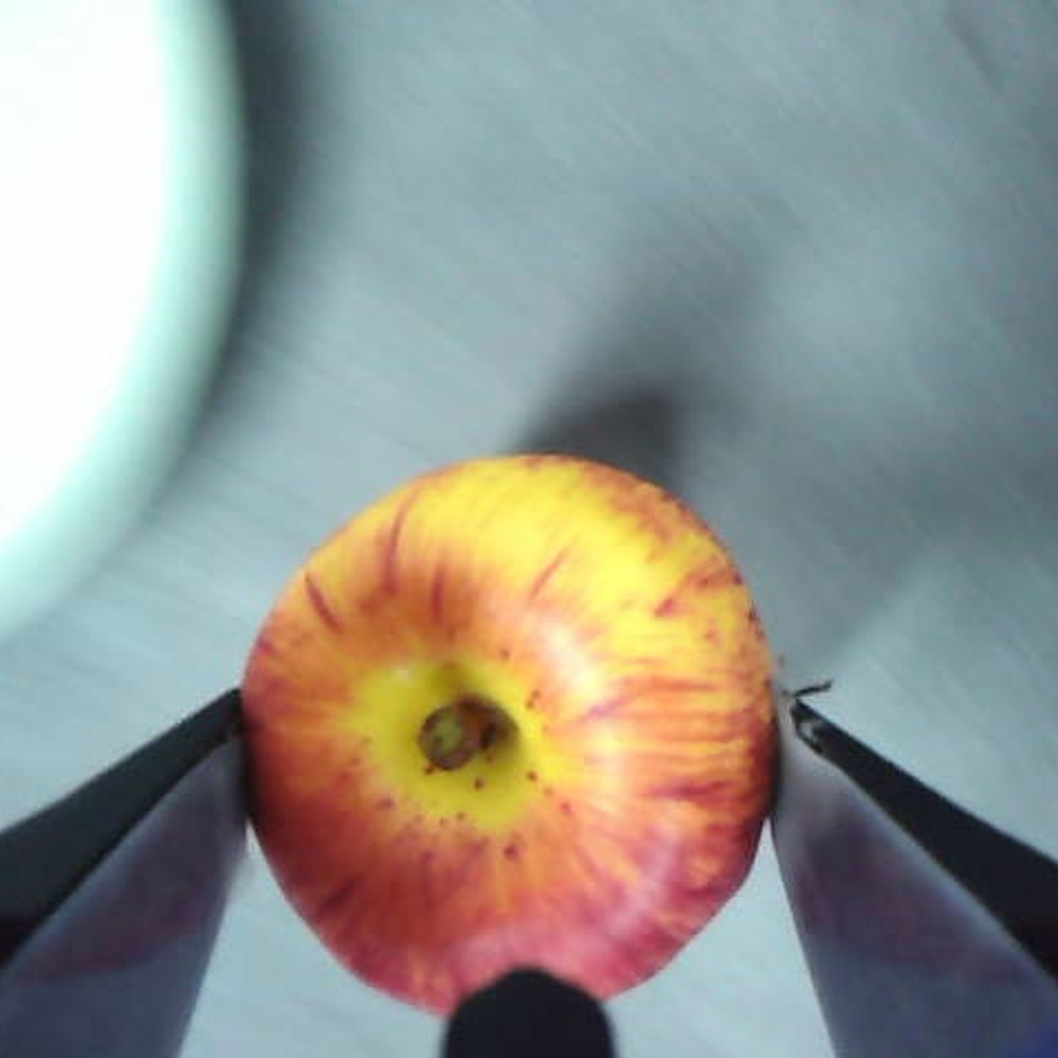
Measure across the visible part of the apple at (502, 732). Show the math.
Real size: about 6.2 cm
Opposite edges: (248, 751), (771, 713)
Apparent size = sqrt((771 - 248)^2 + (751 - 713)^2) = 524 px
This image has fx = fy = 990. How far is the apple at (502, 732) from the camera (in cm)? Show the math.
Distance from the camera = focal length * real size / apparent size = 990 * 6.2 / 524 = 11.7 cm
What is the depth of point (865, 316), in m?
0.178
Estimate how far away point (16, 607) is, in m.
0.208
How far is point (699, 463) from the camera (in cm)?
18.5
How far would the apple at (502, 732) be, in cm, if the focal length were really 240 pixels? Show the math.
Distance from the camera = focal length * real size / apparent size = 240 * 6.2 / 524 = 2.8 cm
